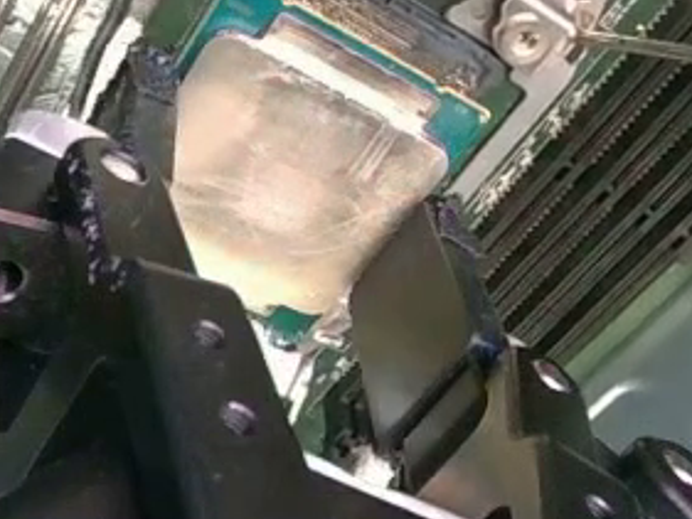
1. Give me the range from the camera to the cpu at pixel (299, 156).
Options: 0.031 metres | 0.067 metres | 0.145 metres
0.145 metres
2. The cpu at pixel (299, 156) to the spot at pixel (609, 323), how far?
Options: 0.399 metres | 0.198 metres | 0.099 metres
0.099 metres
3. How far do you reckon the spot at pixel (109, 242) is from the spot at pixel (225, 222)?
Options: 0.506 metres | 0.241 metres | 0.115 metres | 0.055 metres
0.055 metres
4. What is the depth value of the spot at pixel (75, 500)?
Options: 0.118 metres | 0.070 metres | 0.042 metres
0.070 metres
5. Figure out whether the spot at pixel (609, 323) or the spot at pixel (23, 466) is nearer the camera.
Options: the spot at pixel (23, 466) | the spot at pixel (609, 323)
the spot at pixel (23, 466)
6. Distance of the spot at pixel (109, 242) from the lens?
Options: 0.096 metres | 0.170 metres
0.096 metres
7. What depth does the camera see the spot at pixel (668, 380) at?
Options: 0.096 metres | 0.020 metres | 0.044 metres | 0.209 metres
0.209 metres
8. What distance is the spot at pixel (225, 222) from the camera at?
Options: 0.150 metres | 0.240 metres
0.150 metres
